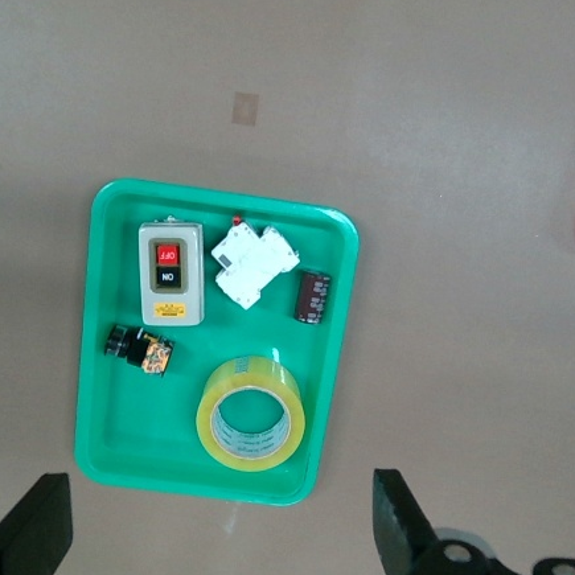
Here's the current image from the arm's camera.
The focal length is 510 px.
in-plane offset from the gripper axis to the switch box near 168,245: 72 mm to the left, 74 mm up
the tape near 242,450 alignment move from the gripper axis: 5 mm to the left, 142 mm down
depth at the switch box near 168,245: 477 mm
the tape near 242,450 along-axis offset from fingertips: 366 mm
